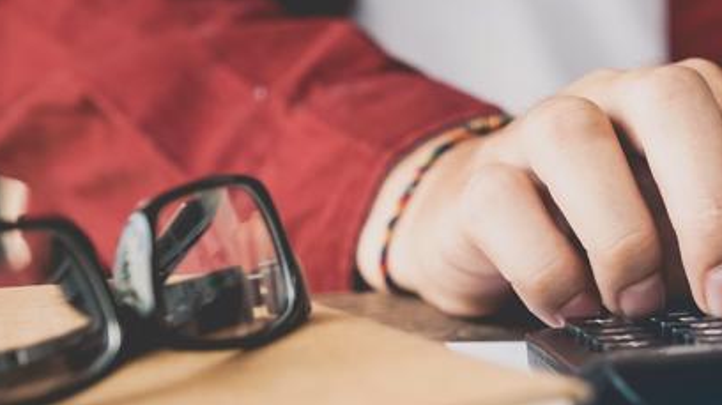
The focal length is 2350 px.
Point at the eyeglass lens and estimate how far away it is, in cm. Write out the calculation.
Position in the image: (220, 266)
Edges: (197, 191), (241, 336)
Apparent size = √((241 - 197)² + (336 - 191)²) = 152 px
True size ≈ 3.6 cm
Distance = focal length × true size / apparent size = 2350 × 3.6 / 152 = 55.7 cm
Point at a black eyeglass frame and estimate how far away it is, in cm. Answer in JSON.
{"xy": [105, 303], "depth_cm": 50.0}
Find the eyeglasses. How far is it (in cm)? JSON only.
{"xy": [69, 306], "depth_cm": 56.4}
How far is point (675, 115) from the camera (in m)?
0.63
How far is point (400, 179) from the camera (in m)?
0.80
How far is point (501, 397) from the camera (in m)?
0.46
